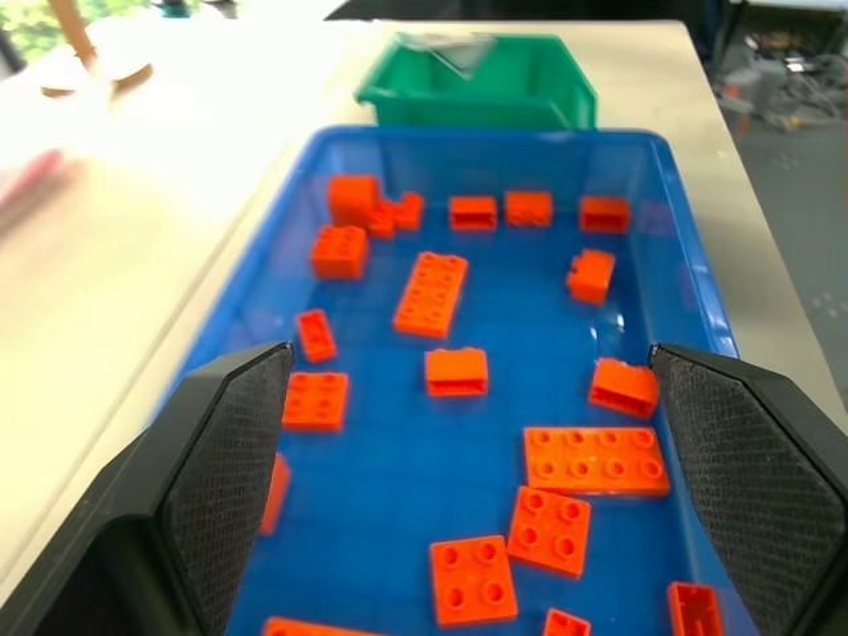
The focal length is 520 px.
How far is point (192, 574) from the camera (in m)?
0.061
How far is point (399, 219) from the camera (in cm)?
36.7
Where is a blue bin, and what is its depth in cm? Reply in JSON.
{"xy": [419, 471], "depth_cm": 24.6}
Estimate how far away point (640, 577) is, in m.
0.206
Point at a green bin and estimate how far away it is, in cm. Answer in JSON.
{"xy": [528, 82], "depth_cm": 45.0}
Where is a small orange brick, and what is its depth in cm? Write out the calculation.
Pixel: (316, 396)
Opposite edges: (315, 374), (315, 431)
Apparent size = 431 - 374 = 57 px
Real size ≈ 3.1 cm
Depth = focal length × real size / apparent size = 520 × 3.1 / 57 = 28.3 cm
